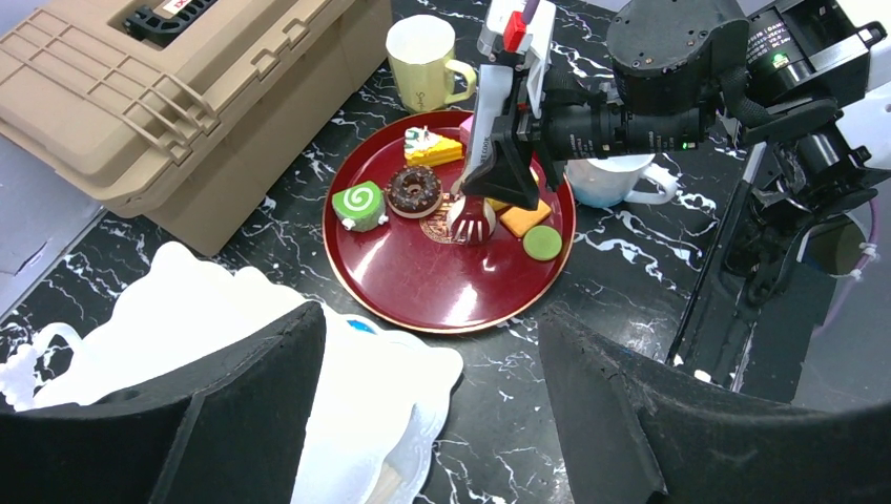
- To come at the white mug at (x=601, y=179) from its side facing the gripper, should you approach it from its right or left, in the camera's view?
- left
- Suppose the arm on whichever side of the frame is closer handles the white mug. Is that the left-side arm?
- no
